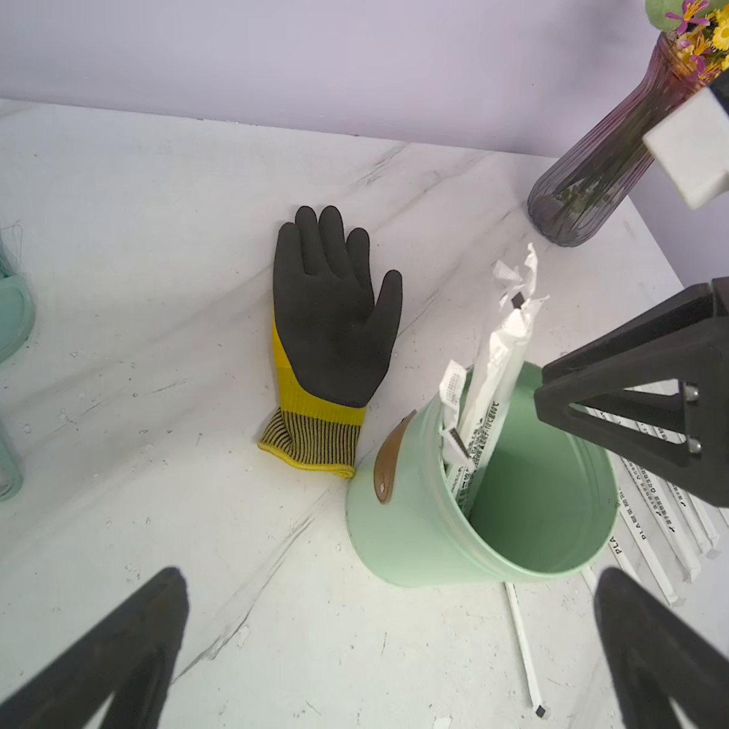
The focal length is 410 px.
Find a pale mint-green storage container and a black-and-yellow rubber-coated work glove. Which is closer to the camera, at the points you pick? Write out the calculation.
Pale mint-green storage container: at (561, 527), depth ≈ 22.8 cm
Black-and-yellow rubber-coated work glove: at (334, 332), depth ≈ 35.4 cm
Compare the depths: 22.8 < 35.4
Closer: pale mint-green storage container
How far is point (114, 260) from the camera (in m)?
0.324
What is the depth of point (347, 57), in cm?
44.0
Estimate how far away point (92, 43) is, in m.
0.356
